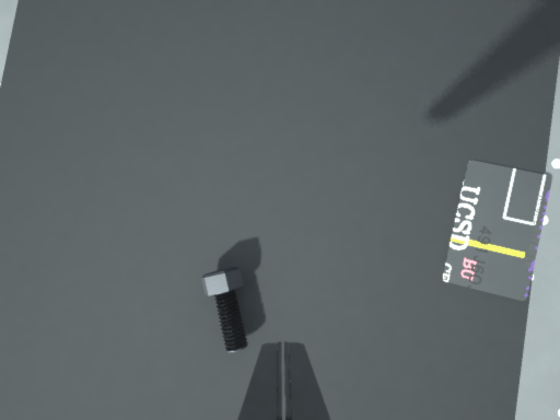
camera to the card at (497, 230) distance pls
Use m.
0.210 m.
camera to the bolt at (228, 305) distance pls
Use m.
0.212 m.
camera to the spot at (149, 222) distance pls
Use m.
0.241 m.
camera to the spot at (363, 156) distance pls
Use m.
0.225 m.
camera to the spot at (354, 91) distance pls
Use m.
0.229 m.
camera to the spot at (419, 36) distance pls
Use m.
0.226 m.
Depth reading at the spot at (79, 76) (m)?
0.257 m.
